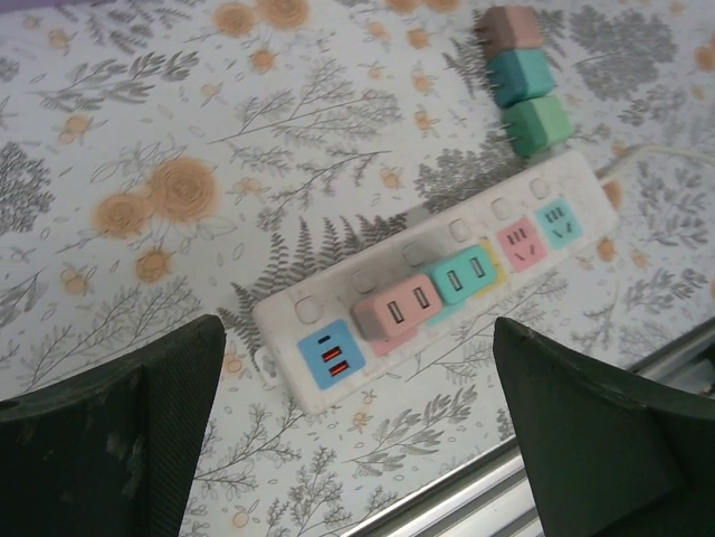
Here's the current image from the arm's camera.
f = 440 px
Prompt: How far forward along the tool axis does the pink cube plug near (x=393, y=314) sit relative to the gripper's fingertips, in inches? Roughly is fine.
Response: 2 in

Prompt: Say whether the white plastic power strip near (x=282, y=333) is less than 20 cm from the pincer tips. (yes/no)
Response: yes

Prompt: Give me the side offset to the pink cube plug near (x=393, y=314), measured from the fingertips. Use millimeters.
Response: 20 mm to the right

